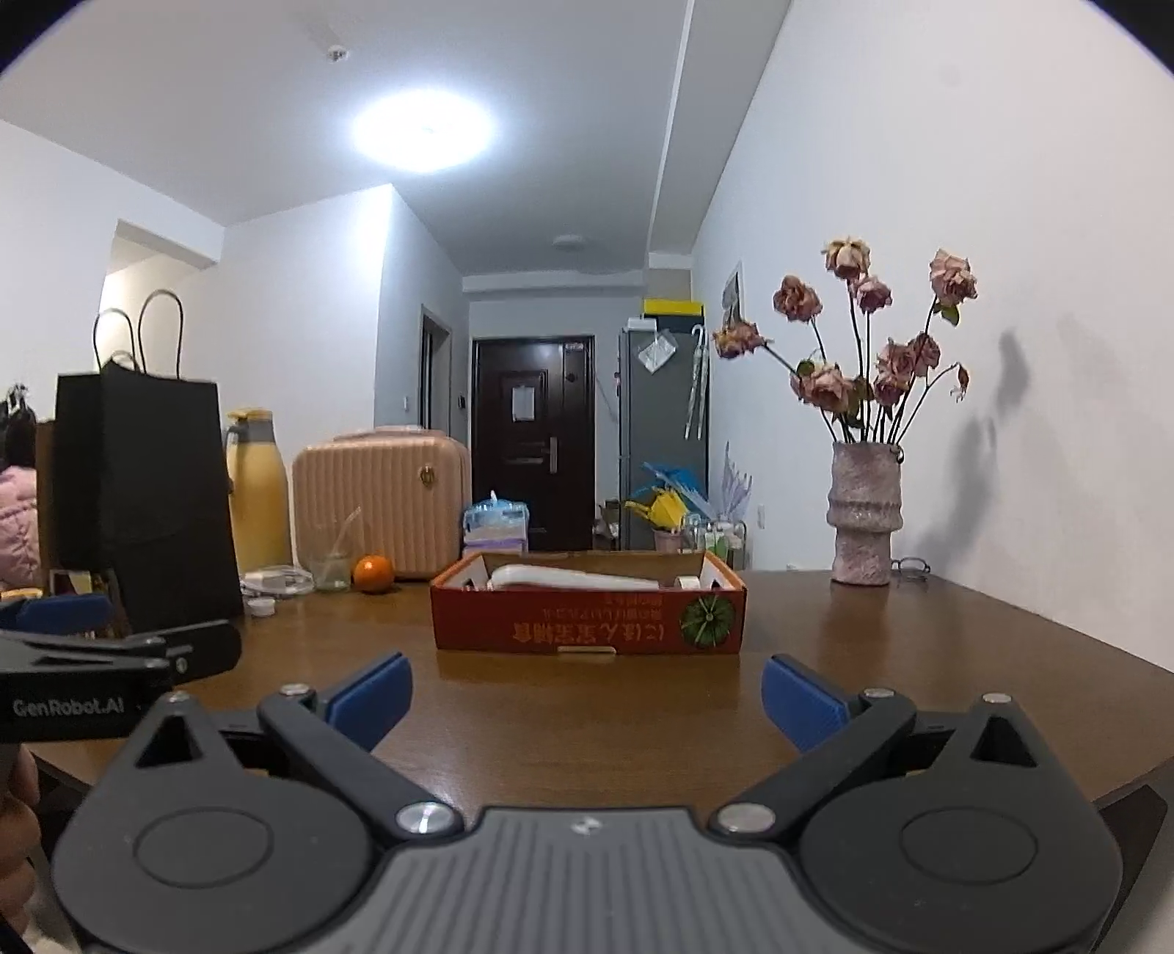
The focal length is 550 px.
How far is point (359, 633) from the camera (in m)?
0.60
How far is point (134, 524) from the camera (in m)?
0.43
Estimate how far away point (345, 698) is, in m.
0.10
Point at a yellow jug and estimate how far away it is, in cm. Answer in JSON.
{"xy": [258, 498], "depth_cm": 84.8}
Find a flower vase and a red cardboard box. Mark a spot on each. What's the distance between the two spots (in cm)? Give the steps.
Flower vase: at (866, 472), depth ≈ 80.2 cm
Red cardboard box: at (470, 617), depth ≈ 54.9 cm
Difference across the image ≈ 59.9 cm
Depth difference = 80.2 − 54.9 = 25.3 cm
Total distance = √(difference across the image² + depth difference²) = √(59.9² + 25.3²) = 65.0 cm
